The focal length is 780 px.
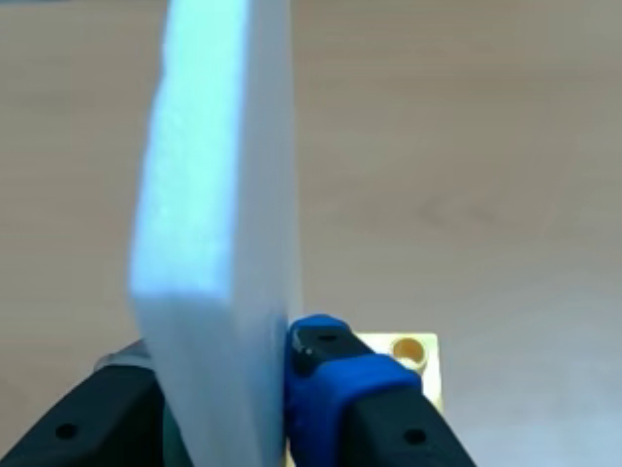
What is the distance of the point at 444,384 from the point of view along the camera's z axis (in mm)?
302

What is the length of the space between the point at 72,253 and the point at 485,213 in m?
0.191

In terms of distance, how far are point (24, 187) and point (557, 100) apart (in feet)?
0.904

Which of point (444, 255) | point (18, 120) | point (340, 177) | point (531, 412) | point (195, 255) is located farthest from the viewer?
point (18, 120)

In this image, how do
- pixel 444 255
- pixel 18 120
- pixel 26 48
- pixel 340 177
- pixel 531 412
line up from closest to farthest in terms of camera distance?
1. pixel 531 412
2. pixel 444 255
3. pixel 340 177
4. pixel 18 120
5. pixel 26 48

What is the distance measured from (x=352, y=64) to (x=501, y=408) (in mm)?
226

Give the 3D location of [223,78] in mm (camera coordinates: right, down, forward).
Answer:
(-8, -13, 70)

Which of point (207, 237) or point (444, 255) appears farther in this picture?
point (444, 255)

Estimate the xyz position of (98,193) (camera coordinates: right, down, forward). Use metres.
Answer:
(-0.102, -0.018, 0.384)

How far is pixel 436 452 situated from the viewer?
81mm

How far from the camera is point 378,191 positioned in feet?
1.234

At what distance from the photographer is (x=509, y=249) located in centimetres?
34.7

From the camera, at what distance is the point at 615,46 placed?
17.54 inches

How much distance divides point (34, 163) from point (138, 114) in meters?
0.060

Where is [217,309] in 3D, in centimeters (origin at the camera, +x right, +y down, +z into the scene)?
(-0.7, 0.6, 6.2)

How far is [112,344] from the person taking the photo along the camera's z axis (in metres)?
0.323

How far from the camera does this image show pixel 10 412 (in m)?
0.303

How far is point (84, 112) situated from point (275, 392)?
359 millimetres

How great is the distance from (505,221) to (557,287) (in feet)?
0.140

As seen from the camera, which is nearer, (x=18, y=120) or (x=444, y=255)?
(x=444, y=255)

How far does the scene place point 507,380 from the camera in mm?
301

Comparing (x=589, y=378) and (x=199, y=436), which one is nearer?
(x=199, y=436)

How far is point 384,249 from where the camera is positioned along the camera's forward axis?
35.1cm
